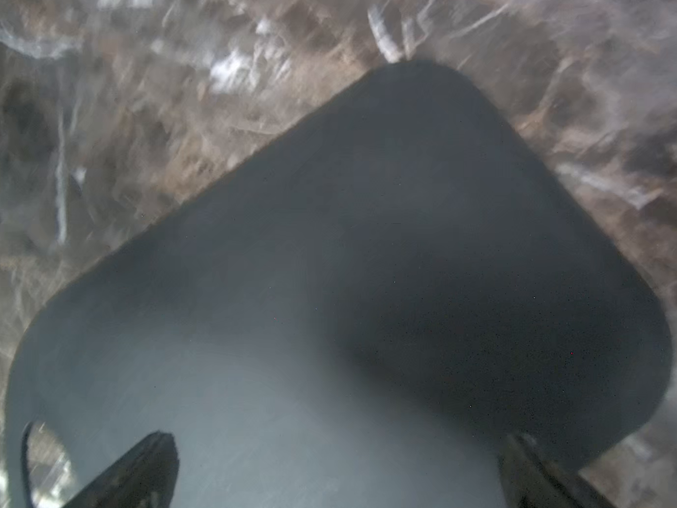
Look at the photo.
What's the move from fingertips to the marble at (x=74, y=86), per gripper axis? I'd say 6.6 in to the left, 3.3 in up and 6.7 in forward.
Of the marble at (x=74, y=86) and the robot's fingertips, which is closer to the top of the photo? The marble at (x=74, y=86) is closer to the top edge than the robot's fingertips.
